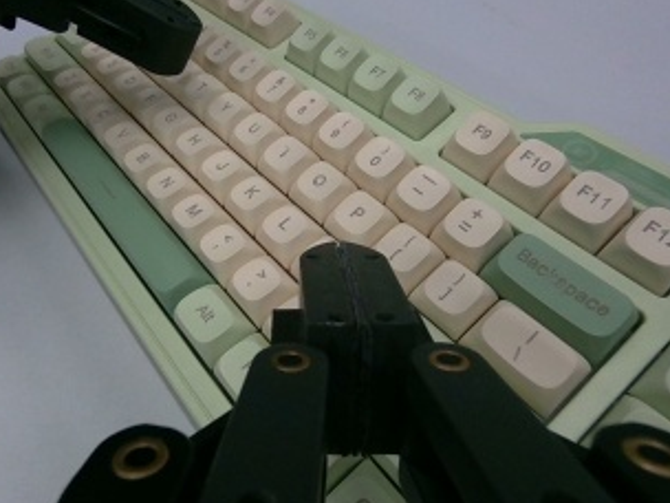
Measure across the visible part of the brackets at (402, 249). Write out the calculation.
Actual span ≈ 1.6 cm
Endpoints: (389, 235), (426, 275)
Span in the image = √((426 - 389)² + (275 - 235)²) = 54 px
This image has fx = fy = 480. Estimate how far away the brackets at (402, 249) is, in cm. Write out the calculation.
Depth = focal length × actual span / span in the image = 480 × 1.6 / 54 = 14.2 cm
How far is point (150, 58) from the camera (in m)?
0.174
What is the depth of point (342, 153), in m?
0.164
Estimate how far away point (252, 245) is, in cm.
15.5
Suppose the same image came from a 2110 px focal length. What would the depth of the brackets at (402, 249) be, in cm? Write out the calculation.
Depth = focal length × actual span / span in the image = 2110 × 1.6 / 54 = 62.5 cm
